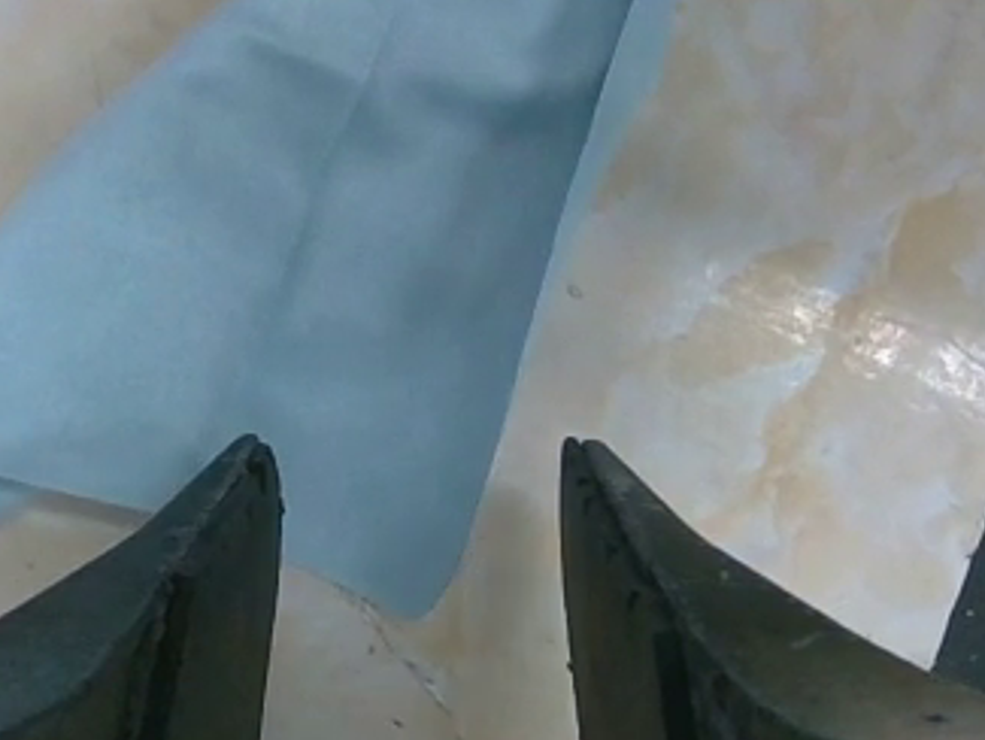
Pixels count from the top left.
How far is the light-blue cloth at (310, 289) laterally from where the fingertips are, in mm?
Roughly 16 mm left for the light-blue cloth at (310, 289).
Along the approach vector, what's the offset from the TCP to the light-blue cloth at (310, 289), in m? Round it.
I'd say 0.03 m.
